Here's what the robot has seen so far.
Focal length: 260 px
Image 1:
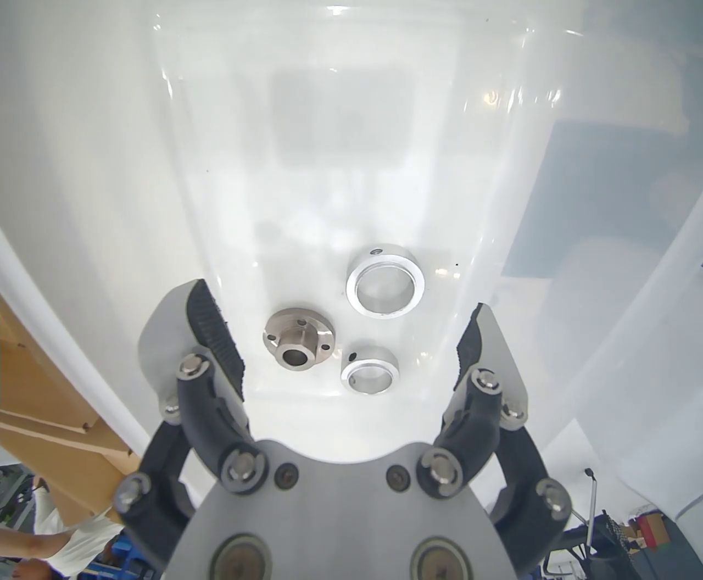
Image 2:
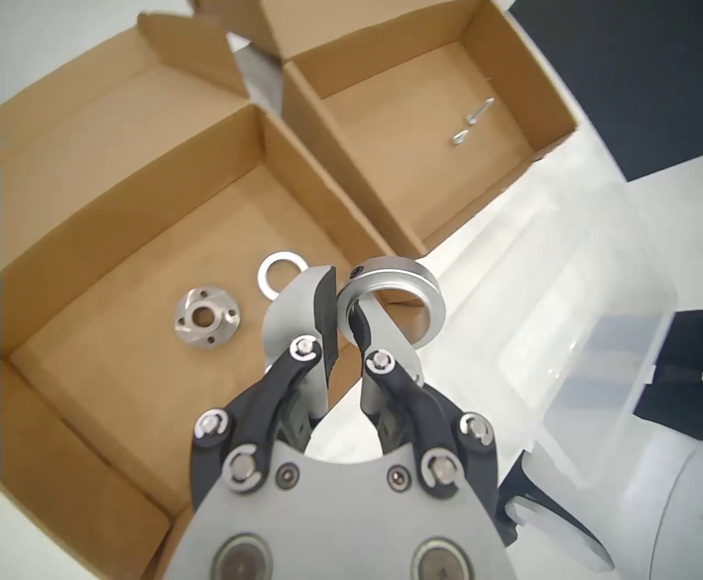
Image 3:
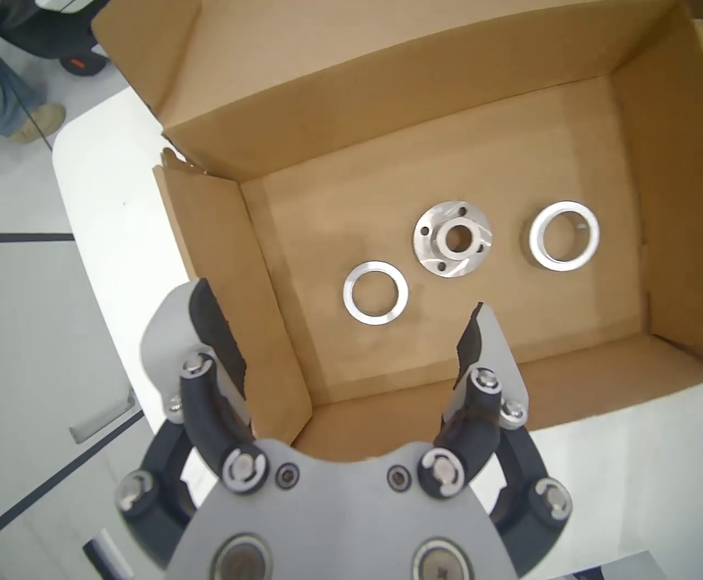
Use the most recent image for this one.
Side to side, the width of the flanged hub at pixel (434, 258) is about 0.06 m.
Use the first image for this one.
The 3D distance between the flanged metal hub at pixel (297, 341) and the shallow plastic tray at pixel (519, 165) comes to 0.17 m.
